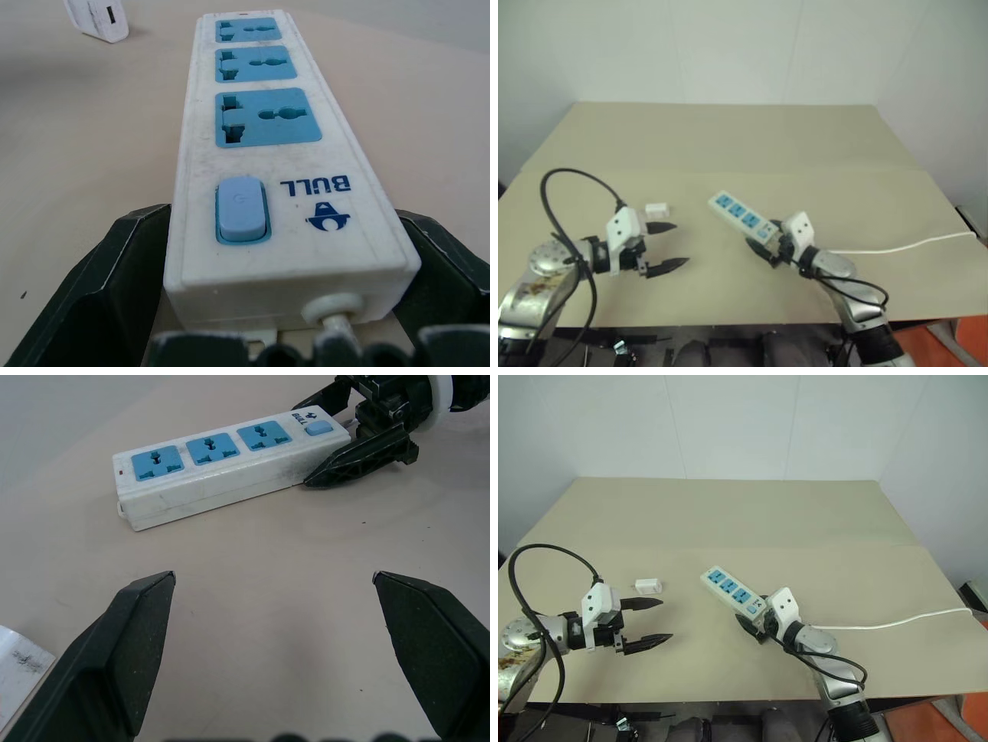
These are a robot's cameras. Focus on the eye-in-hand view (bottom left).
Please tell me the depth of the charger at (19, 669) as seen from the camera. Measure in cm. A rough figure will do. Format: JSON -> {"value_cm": 14}
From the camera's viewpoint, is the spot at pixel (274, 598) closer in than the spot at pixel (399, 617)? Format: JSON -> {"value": false}
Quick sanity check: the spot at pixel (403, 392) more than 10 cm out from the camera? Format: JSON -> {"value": true}
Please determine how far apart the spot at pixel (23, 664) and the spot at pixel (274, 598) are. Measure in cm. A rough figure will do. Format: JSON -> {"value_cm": 13}
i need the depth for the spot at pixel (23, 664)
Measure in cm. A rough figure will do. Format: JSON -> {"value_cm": 14}
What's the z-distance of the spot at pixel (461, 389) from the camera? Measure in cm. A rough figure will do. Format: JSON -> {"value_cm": 21}
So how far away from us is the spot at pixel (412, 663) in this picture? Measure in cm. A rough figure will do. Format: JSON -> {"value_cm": 8}
